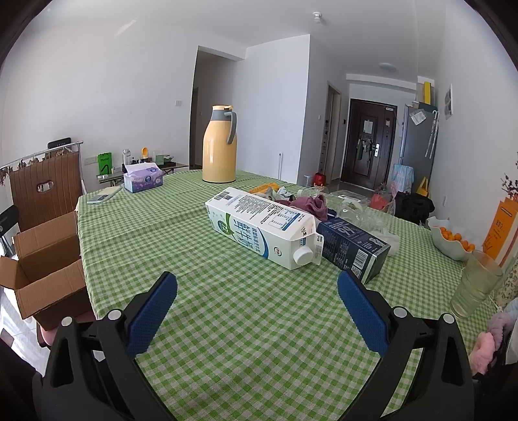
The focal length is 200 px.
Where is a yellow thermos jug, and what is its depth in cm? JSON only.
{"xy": [218, 146], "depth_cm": 71.3}
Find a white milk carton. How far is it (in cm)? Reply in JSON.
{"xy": [264, 227], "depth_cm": 31.3}
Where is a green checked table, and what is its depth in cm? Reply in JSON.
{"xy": [194, 291], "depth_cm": 25.2}
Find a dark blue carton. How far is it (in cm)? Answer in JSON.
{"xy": [353, 248], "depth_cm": 29.8}
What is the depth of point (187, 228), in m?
0.417
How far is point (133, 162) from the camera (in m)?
2.049
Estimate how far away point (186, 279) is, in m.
0.272
